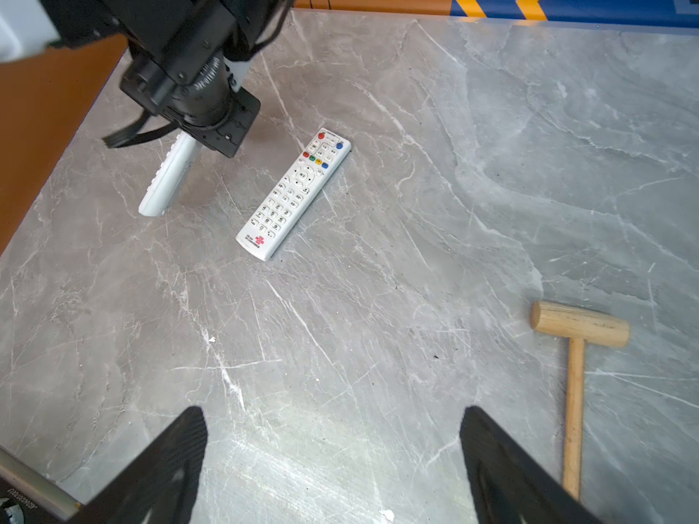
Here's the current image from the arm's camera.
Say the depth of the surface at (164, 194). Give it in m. 0.308 meters
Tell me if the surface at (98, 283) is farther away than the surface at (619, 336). Yes
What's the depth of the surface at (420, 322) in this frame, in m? 0.321 meters
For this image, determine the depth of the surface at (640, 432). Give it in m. 0.271 meters
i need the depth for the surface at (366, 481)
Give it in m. 0.288 meters
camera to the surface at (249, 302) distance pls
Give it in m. 0.354 meters
